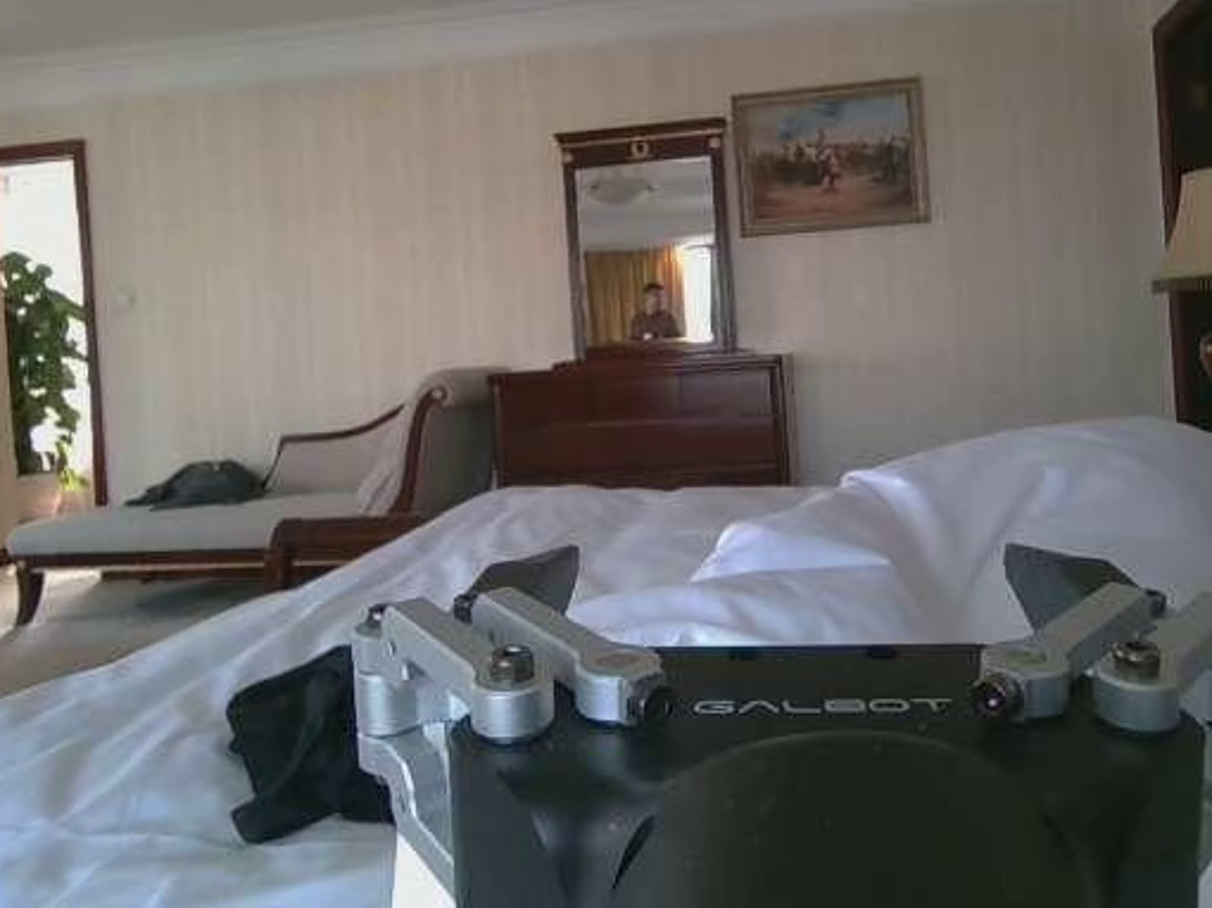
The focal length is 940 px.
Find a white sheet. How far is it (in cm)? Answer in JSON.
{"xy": [108, 783], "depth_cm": 72.5}
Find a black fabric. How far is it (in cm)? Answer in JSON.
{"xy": [207, 481], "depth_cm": 393.2}
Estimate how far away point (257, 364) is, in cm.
426.7
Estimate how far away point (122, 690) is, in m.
0.938
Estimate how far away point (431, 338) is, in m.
4.167
